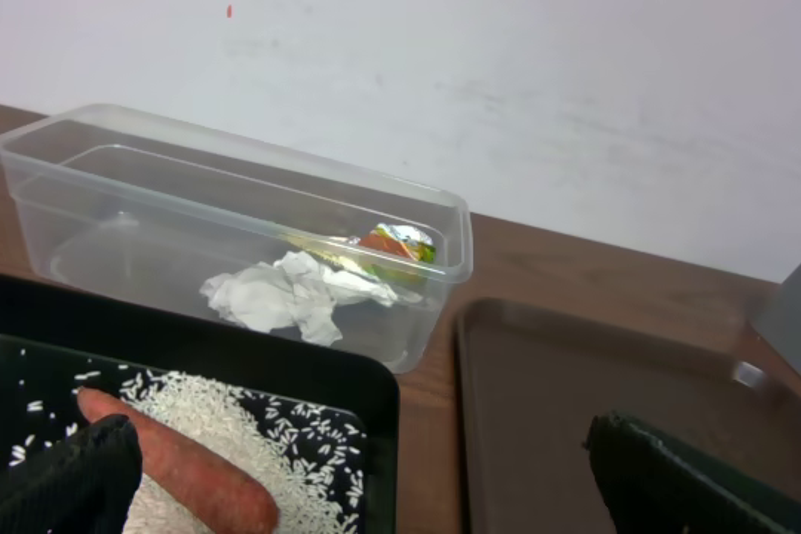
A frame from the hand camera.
Question: How far does the arm still need to advance before the fingertips are even with the carrot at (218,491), in inches?
Answer: about 3.2 in

Question: How far is the carrot displaced sideways from the gripper fingers, in inches?
Answer: 2.6 in to the left

Question: From what the wrist cam shows, up or down to be dead-on the carrot?
Answer: down

